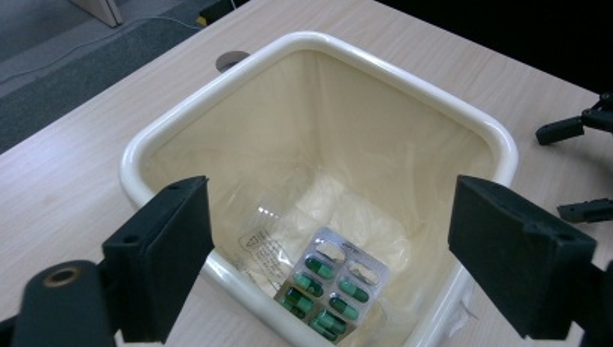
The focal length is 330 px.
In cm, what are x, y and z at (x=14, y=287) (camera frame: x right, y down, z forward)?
(-23.2, 9.1, 25.7)

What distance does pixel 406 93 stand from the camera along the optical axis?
0.198 metres

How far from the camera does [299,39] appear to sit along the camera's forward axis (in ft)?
0.682

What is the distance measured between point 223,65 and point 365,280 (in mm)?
324

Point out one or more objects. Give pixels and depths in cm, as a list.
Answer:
- blister pack [334, 284]: 20.5 cm

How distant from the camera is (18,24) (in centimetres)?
144.8

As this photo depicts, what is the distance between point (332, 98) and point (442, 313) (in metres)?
0.165

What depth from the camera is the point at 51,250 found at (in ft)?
0.901

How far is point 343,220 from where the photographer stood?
0.295 m

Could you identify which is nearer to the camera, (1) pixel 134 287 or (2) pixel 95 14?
(1) pixel 134 287

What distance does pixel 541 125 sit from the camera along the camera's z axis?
0.382 meters

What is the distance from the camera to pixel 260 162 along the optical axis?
25.6cm

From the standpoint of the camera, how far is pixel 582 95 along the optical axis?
412 mm

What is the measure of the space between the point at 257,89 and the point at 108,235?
194 mm

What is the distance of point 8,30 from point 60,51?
29.6 centimetres

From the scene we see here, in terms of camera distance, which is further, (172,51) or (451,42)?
(451,42)

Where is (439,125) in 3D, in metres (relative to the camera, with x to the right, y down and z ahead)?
(0.081, -0.029, 0.199)

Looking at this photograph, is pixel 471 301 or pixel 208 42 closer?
pixel 471 301
